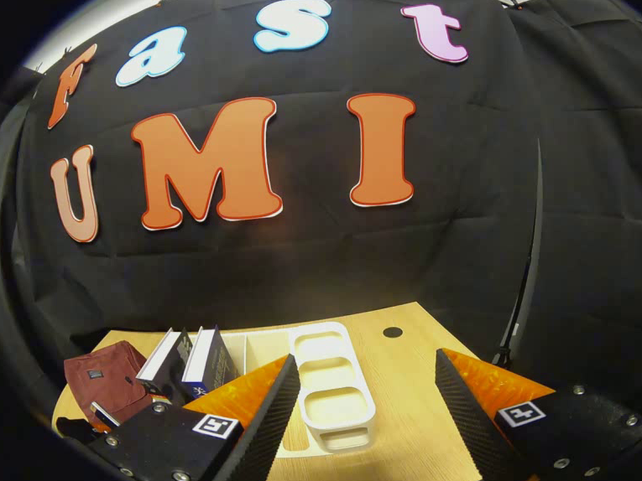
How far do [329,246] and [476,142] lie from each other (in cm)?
47.8

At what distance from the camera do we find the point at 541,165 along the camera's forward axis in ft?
1.746

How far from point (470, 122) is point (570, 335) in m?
0.700

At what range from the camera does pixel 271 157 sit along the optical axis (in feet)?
1.748

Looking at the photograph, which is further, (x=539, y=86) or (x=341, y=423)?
(x=539, y=86)

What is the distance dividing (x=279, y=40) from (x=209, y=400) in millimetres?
684

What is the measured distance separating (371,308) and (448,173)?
0.465 m

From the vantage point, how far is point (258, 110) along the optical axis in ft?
1.608

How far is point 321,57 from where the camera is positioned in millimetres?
459

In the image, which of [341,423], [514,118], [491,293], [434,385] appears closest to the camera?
[341,423]

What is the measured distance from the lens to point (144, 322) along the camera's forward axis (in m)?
0.678

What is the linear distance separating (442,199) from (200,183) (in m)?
0.569

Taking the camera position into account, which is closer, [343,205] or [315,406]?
[315,406]

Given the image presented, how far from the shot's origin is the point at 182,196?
54.4 centimetres

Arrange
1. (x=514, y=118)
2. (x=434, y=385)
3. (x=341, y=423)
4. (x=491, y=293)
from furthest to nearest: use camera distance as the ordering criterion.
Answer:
(x=491, y=293) → (x=514, y=118) → (x=434, y=385) → (x=341, y=423)

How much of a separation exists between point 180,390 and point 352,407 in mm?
265

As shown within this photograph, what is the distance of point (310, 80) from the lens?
1.573ft

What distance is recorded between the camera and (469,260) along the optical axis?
681 mm

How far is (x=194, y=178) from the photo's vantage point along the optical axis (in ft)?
1.744

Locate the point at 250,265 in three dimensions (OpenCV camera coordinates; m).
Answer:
(-0.172, 0.068, 0.635)

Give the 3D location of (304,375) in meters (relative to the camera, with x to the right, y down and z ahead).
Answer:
(-0.031, 0.231, 0.359)

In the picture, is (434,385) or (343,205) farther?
(343,205)

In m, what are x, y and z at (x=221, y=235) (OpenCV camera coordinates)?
(-0.232, -0.014, 0.593)
